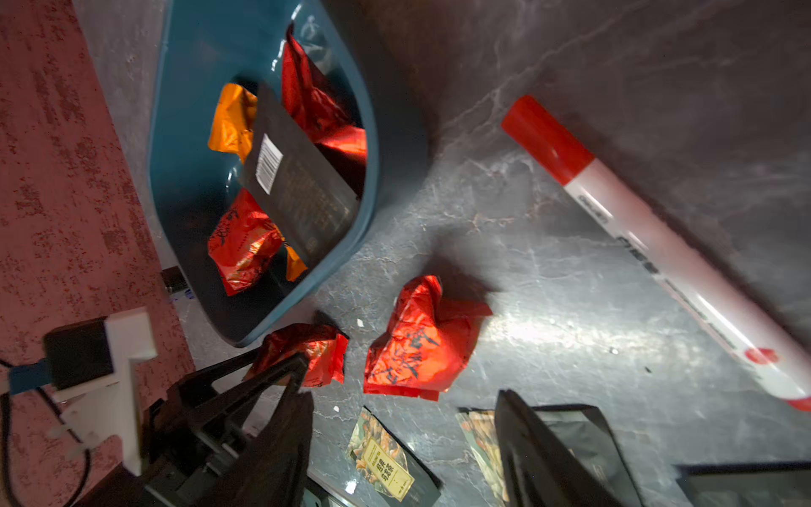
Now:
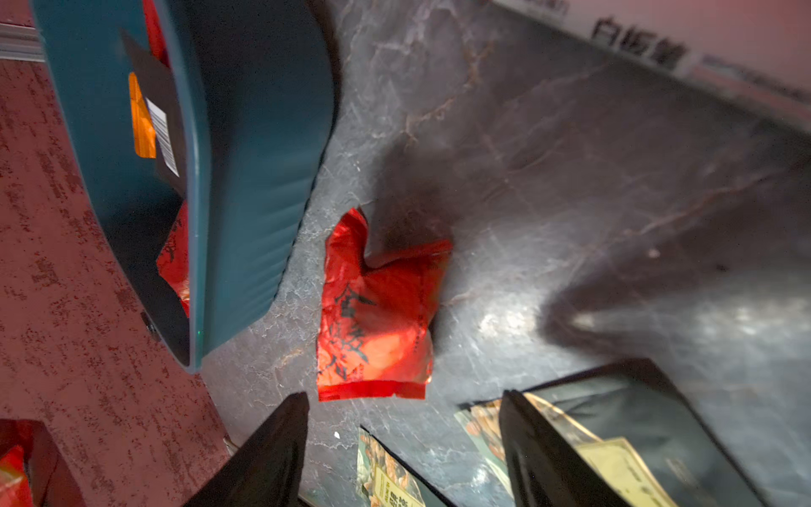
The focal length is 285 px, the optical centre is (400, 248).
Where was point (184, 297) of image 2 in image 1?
[229, 278]
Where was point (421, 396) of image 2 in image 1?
[435, 399]
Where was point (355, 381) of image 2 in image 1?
[399, 385]
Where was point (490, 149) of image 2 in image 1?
[532, 258]
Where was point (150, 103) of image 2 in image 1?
[267, 139]
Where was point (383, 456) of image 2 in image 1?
[379, 432]
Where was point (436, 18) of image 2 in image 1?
[518, 166]
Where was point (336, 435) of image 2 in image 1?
[335, 408]
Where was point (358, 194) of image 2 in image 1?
[418, 246]
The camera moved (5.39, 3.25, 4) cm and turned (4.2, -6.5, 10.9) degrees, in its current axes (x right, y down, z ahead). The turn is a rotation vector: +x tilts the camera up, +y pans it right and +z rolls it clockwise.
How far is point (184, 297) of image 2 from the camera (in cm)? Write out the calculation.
Match in image 1: (229, 278)
Lens distortion: small
With the camera's turn undone = (229, 278) rotated by (-4.2, 6.5, -10.9) degrees = (278, 324)
Disparity in x = 278 - 184 = 94 px
Pixels from centre = 278 - 400 = -122 px
Depth = (focal length · move right - pixels from centre · move ahead) / disparity = (285 · 5.39 - (-122) · 4) / 94 = (1536.15 - (-488)) / 94 = 2024.15 / 94 = 21.5 cm
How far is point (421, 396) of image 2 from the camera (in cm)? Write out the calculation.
Match in image 1: (435, 399)
Lens distortion: small, but non-square pixels can throw off triangulation
Depth ≈ 14.1 cm
